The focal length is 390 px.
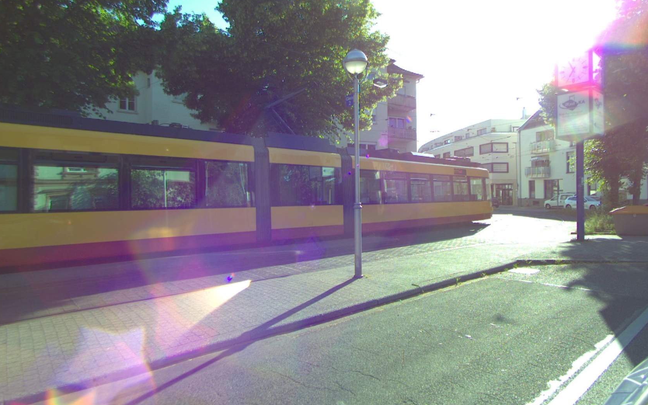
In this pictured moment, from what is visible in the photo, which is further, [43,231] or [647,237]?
[647,237]

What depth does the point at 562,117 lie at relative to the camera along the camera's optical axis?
11.4 meters

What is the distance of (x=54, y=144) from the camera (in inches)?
317

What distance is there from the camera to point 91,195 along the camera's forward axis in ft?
27.7

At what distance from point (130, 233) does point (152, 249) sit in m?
0.61

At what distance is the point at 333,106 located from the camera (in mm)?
19067

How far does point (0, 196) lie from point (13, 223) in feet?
1.79

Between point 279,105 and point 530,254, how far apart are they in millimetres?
10992

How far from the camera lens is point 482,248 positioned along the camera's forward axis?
389 inches

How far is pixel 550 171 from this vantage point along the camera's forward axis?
48.2m

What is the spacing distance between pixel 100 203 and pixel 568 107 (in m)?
12.8

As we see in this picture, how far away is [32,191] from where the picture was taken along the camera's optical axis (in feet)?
25.6

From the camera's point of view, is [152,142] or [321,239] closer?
[152,142]

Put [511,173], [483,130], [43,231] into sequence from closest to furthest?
1. [43,231]
2. [511,173]
3. [483,130]

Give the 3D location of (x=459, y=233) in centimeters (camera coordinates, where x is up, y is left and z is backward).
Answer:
(-117, -526, -1506)

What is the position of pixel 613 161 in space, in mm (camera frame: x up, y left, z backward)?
(2313, -16873, -22284)

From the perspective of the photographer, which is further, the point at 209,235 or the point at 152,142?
the point at 209,235

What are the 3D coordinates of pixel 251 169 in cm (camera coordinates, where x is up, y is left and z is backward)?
(92, 207, -1099)

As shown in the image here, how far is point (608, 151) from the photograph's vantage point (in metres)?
22.5

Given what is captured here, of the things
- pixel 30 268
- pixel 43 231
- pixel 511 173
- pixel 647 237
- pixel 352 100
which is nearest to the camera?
pixel 352 100

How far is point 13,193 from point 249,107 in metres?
11.8

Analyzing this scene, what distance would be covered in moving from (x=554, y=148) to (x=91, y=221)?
5161cm

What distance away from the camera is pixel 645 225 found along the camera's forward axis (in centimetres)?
1292
